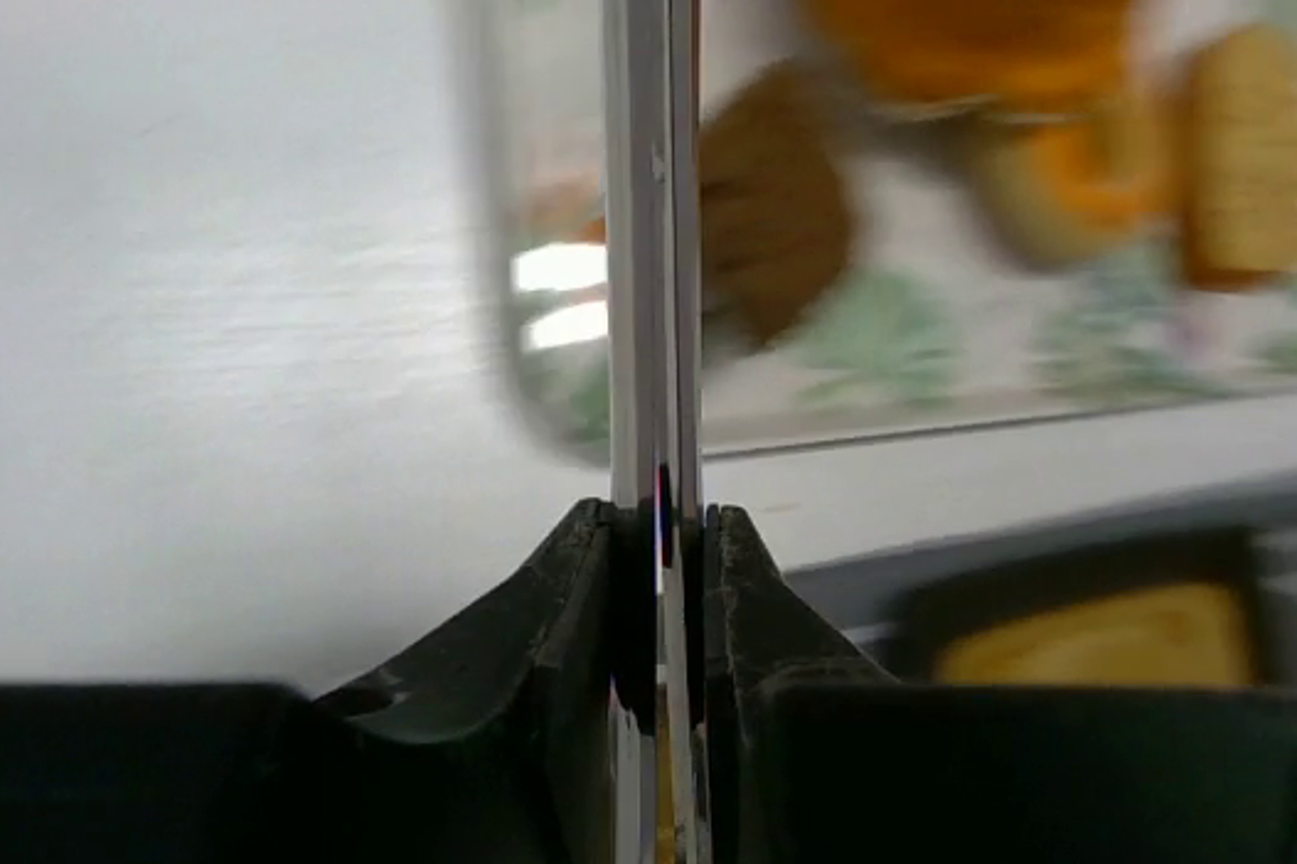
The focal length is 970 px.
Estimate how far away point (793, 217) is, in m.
0.288
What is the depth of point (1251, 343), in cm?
44.7
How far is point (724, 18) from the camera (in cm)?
34.5
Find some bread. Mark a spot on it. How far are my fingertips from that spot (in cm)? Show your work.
Where the fingertips would meet: pixel (662, 527), depth ≈ 14.9 cm
Bread: pixel (1249, 136), depth ≈ 41.4 cm
Ahead = object depth - fingertip depth = 41.4 - 14.9 = 26.5 cm
Right of the fingertips ≈ 24.4 cm
Down from the fingertips ≈ -13.9 cm
Distance = √(ahead² + right² + down²) = √(26.5² + 24.4² + (-13.9)²) = 38.6 cm
